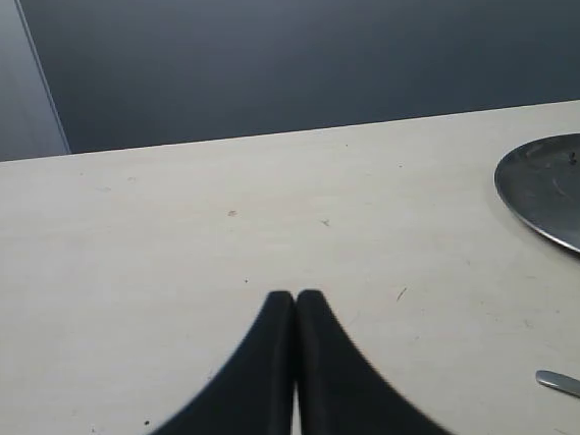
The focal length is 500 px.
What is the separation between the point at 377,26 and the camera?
98.4 cm

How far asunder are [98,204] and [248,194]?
0.548ft

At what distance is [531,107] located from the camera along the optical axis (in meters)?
0.72

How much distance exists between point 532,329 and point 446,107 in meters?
0.82

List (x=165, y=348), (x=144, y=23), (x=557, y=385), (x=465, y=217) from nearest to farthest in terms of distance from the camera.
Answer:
(x=557, y=385), (x=165, y=348), (x=465, y=217), (x=144, y=23)

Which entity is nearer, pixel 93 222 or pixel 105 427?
pixel 105 427

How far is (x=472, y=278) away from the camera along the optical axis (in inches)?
16.09

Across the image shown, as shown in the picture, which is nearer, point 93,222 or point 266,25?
point 93,222

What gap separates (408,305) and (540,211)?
0.18m

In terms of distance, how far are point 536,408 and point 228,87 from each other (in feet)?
2.83

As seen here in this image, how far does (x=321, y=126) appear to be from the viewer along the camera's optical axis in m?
1.09

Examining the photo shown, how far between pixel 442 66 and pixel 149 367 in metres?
0.90

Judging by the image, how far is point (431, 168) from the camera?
1.887 ft

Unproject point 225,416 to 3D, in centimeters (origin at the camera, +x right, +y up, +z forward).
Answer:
(-0.9, -2.7, 6.9)

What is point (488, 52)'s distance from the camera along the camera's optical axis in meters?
1.03

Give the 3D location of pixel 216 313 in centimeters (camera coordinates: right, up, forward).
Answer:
(-5.7, -7.5, 39.6)

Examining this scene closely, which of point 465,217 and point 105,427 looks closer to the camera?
point 105,427

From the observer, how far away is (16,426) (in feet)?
1.07

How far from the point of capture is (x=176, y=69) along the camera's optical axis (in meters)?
1.01

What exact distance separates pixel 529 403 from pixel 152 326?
0.26 meters

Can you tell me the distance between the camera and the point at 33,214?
551 millimetres

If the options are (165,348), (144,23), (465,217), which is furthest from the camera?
(144,23)

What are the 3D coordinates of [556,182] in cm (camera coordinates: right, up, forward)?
(27.3, 3.6, 51.9)
